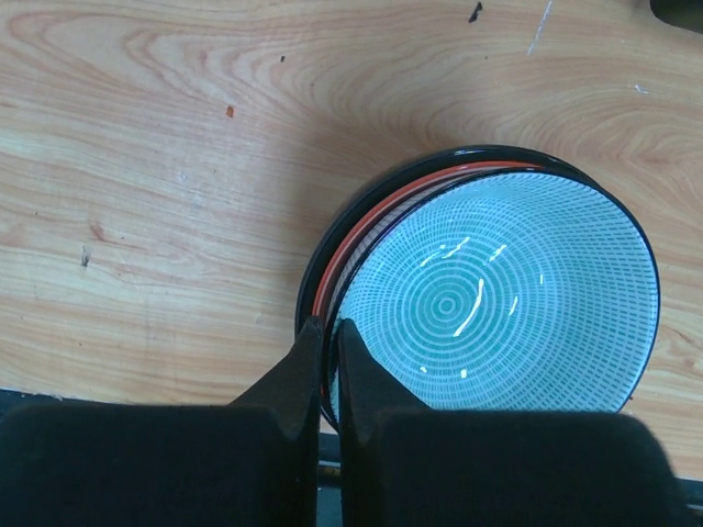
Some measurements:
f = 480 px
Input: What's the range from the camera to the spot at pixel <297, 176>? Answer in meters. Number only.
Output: 0.209
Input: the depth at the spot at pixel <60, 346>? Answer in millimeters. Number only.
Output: 218
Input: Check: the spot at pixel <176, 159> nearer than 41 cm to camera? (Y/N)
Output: Y
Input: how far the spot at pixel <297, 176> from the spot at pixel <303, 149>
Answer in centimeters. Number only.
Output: 1.2
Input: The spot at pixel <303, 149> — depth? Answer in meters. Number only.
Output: 0.206
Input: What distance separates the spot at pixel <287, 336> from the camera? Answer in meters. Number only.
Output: 0.231
